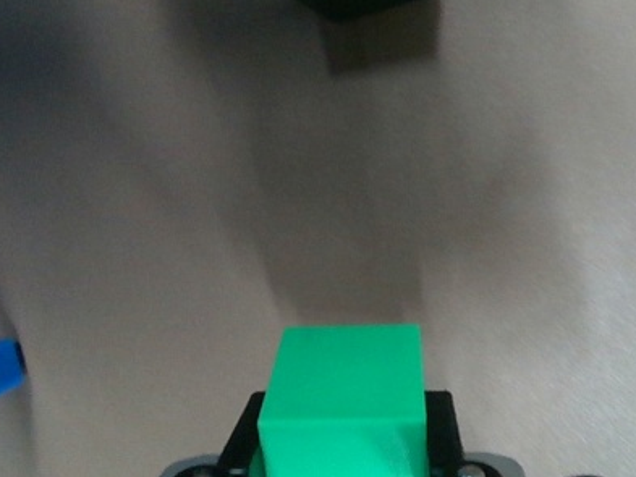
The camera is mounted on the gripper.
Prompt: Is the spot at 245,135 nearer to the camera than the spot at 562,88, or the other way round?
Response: Closer: the spot at 562,88

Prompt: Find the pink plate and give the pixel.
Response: This image doesn't seem to have a pink plate in it.

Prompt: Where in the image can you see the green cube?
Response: 347,429

